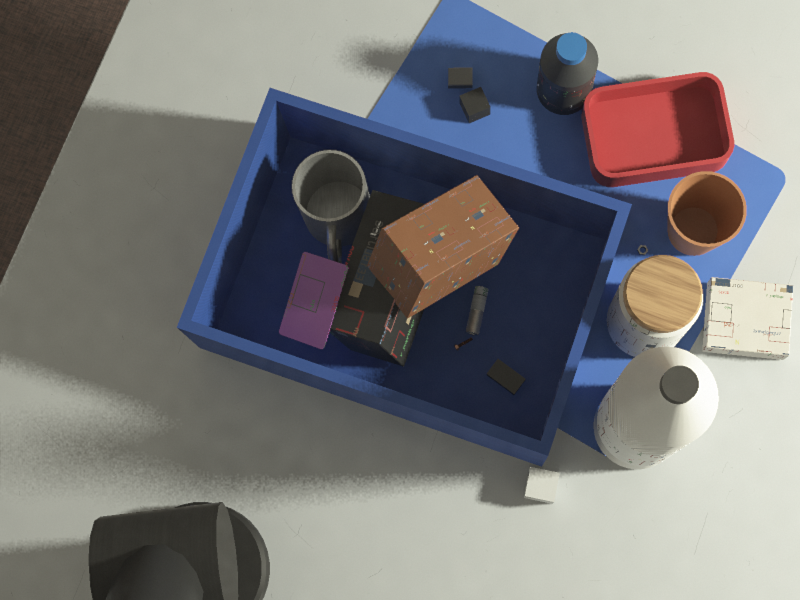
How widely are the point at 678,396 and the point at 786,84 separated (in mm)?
522

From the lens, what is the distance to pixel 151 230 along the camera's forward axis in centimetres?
152.2

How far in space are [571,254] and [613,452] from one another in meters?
0.22

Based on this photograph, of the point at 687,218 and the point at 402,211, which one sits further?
the point at 687,218

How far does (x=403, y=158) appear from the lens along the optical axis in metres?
1.46

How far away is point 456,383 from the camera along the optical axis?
1468 mm

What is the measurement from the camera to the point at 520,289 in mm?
1484

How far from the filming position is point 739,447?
1.45m

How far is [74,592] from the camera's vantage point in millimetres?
1448

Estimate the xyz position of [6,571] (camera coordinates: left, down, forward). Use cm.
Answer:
(40.7, 28.0, 145.6)

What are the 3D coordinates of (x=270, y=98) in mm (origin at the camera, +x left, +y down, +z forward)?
(130, -203, 1417)

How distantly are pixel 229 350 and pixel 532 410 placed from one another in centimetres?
31.8

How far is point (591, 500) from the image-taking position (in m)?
1.44

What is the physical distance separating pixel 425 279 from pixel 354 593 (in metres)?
0.35

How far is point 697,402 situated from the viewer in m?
1.18
